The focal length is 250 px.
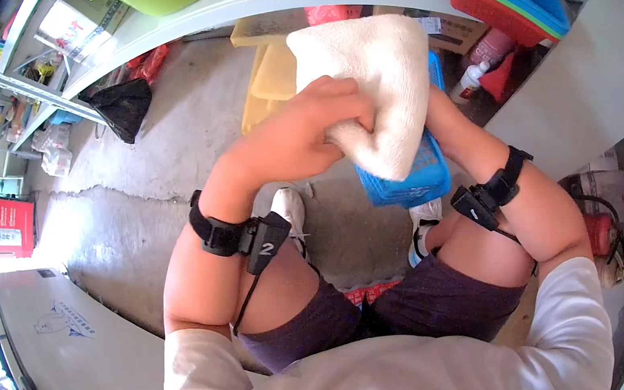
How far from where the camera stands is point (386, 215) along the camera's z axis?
0.781 meters

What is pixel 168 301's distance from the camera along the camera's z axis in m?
0.248

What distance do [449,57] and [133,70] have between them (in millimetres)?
1467

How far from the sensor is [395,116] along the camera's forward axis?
0.203m

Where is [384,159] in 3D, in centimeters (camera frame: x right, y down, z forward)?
(6.2, -3.1, 20.3)

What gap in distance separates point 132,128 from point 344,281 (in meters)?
1.179

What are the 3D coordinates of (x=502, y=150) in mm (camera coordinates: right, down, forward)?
(210, -53, 210)

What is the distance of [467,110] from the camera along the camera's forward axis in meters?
0.724

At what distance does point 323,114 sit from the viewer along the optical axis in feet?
0.664

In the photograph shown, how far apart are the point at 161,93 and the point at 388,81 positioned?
1160mm

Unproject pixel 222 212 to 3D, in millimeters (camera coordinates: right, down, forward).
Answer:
(-83, 15, 218)

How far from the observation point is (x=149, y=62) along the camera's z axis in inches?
36.10

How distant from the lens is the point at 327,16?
0.576 meters

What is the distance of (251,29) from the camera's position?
0.681 meters

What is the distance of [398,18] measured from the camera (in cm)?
19.7
